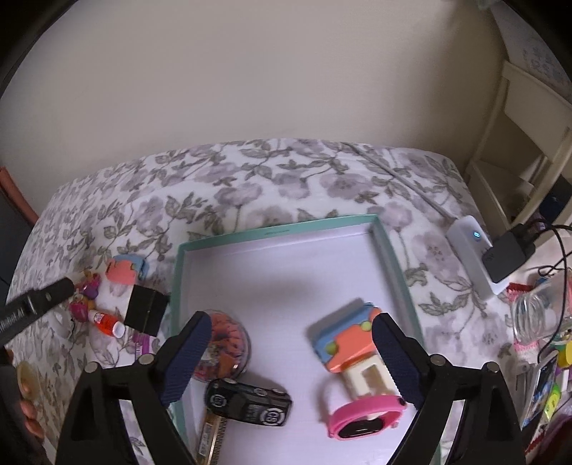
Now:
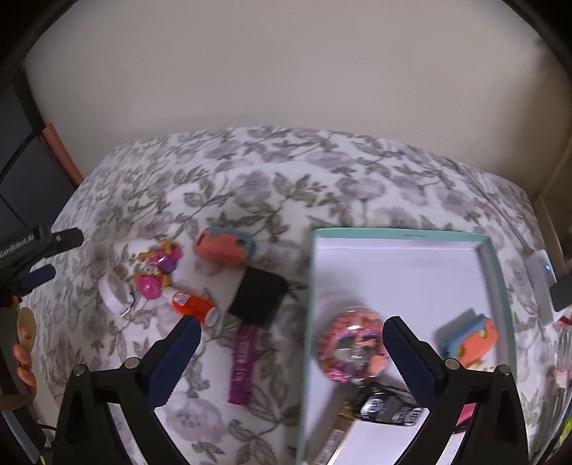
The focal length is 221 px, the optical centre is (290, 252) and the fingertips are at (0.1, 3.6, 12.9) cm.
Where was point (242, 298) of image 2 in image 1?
[131, 312]
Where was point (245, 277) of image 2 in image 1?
[132, 295]
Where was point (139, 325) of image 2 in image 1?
[79, 345]
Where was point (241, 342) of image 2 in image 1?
[137, 348]
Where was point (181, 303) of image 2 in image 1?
[98, 322]
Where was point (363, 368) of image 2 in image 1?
[217, 366]
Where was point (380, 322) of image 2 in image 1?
[232, 322]
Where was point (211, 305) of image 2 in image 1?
[117, 320]
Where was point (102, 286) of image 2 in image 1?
[51, 317]
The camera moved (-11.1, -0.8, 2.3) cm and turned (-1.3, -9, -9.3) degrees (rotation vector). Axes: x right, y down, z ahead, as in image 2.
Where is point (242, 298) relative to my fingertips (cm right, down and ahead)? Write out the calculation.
Same point in image 1: (131, 312)
Lens distortion: too large to triangulate
Depth: about 19.9 cm
Right of the camera: about -4.4 cm
Down from the camera: about 4.3 cm
Offset = (right, down, depth) - fingertips = (-4.4, 4.3, 19.9) - (0.1, 3.6, 12.9) = (-4.5, 0.7, 7.0) cm
Would the fingertips close on that exact spot? no
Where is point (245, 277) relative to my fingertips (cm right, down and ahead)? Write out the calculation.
Same point in image 1: (132, 295)
Lens distortion: too large to triangulate
Depth: about 20.8 cm
Right of the camera: about -4.3 cm
Down from the camera: about 2.5 cm
Offset = (right, down, depth) - fingertips = (-4.3, 2.5, 20.8) - (0.1, 3.6, 12.9) = (-4.4, -1.1, 7.9) cm
Would the fingertips close on that exact spot? no
